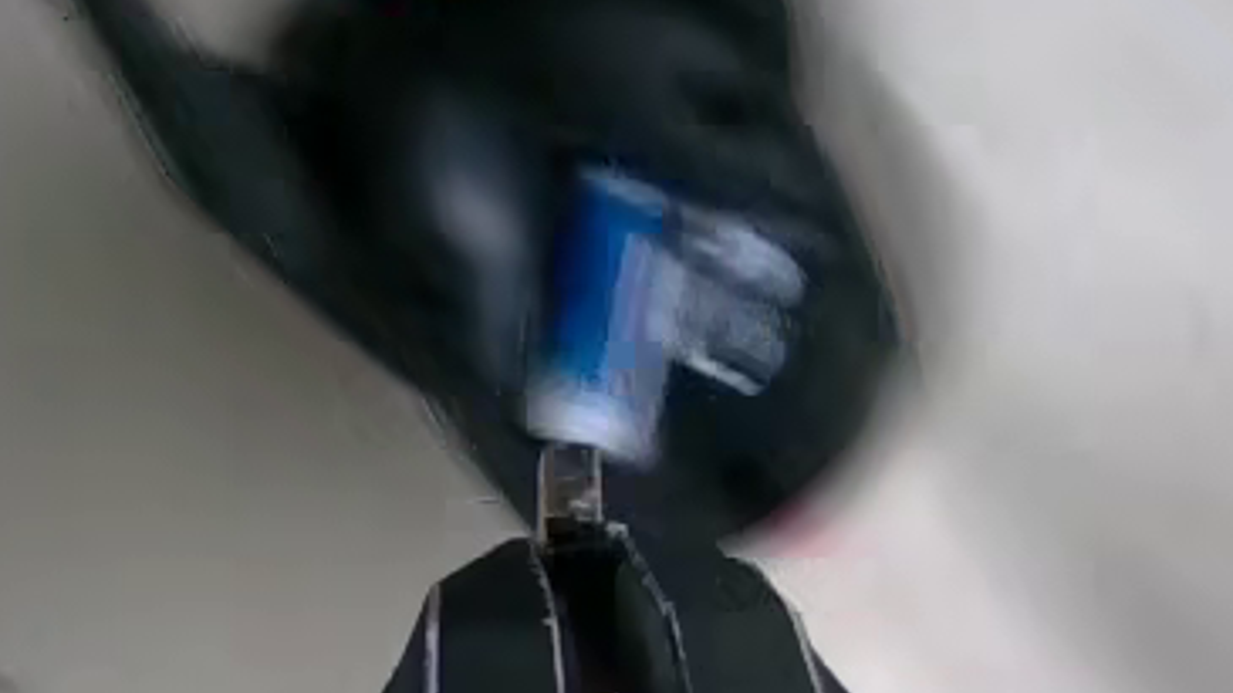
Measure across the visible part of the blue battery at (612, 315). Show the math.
Actual size ≈ 1.5 cm
Edge pixels: (551, 307), (671, 324)
Size in the image = √((671 − 551)² + (324 − 307)²) = 121 px
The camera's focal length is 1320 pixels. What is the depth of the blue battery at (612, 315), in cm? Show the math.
Depth = focal length × actual size / size in the image = 1320 × 1.5 / 121 = 16.4 cm
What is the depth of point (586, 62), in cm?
16.6
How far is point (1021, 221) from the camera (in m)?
0.175
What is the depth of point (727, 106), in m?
0.165
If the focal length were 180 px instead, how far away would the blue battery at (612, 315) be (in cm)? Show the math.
Depth = focal length × actual size / size in the image = 180 × 1.5 / 121 = 2.2 cm
